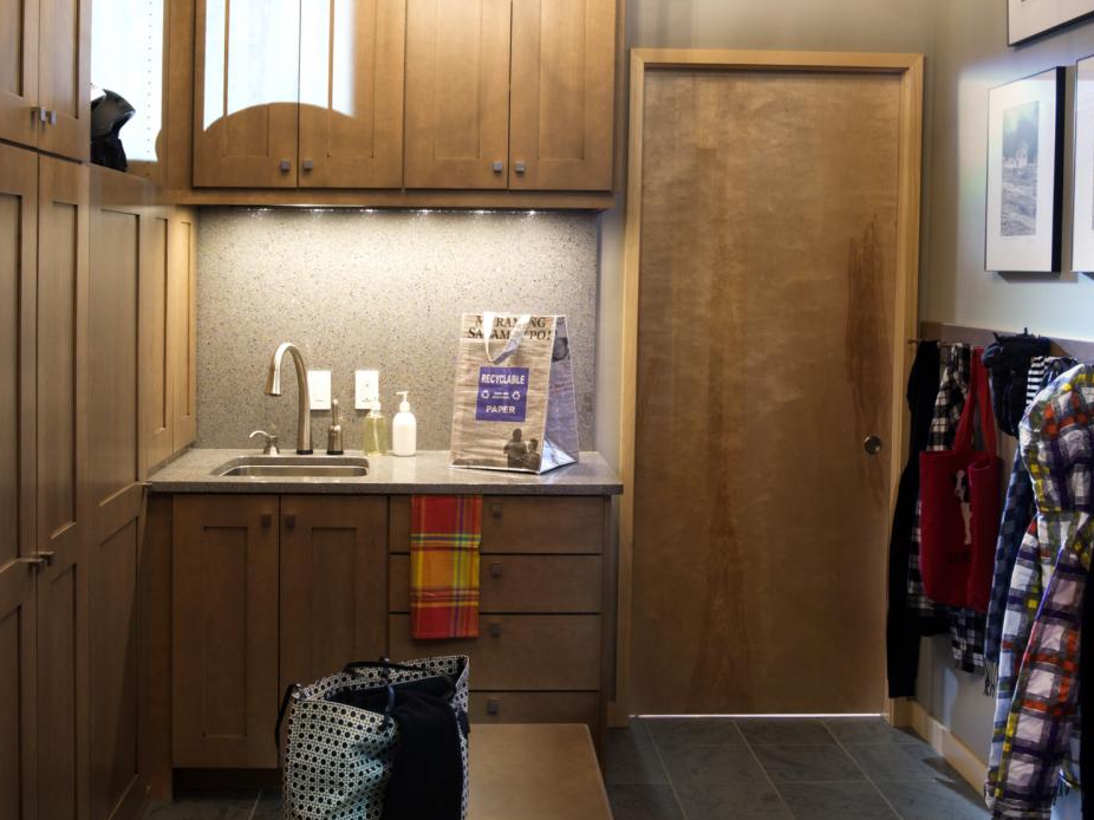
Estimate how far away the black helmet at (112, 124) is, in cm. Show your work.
Edge pixels: (114, 91), (104, 167)
Actual size ≈ 19.5 cm
Size in the image = √((114 − 104)² + (167 − 91)²) = 77 px
Focal length ≈ 1320 px
Depth = focal length × actual size ÷ size in the image = 1320 × 19.5 ÷ 77 = 334.3 cm
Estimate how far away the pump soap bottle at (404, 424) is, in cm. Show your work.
Edge pixels: (404, 391), (404, 457)
Actual size ≈ 20.9 cm
Size in the image = 457 − 391 = 66 px
Depth = focal length × actual size ÷ size in the image = 1320 × 20.9 ÷ 66 = 418.0 cm
